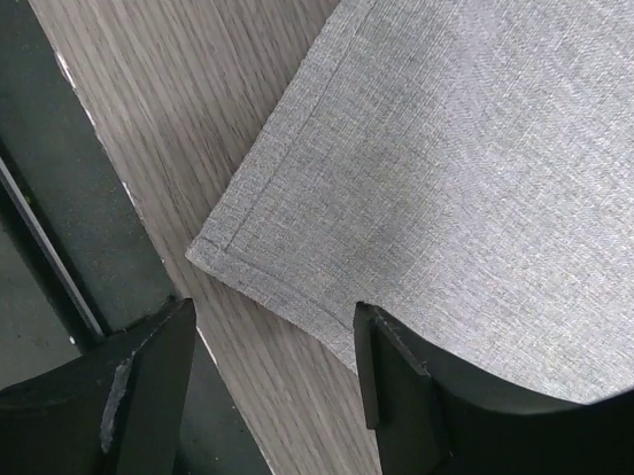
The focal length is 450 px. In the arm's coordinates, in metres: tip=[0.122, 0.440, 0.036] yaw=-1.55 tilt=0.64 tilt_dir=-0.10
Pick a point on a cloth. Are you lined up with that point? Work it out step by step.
Cloth: pixel (445, 171)
Spot straight below the gripper: (272, 299)
Gap right in the image: about 0.060 m
Gap up in the image: about 0.048 m
Image right, in the arm's axes = (cos(yaw), sin(yaw)) = (cos(-1.55), sin(-1.55)) = (0.021, -1.000)
Image up, in the arm's axes = (-sin(yaw), cos(yaw)) = (1.000, 0.021)
Move = gap right * image right + gap up * image up = 0.060 * (0.021, -1.000) + 0.048 * (1.000, 0.021) = (0.049, -0.059) m
New position = tip + move = (0.122, 0.440) + (0.049, -0.059) = (0.171, 0.381) m
Distance to move = sqrt(0.049^2 + (-0.059)^2) = 0.077 m
Lined up (within 0.02 m)? 0.077 >= 0.02, so no
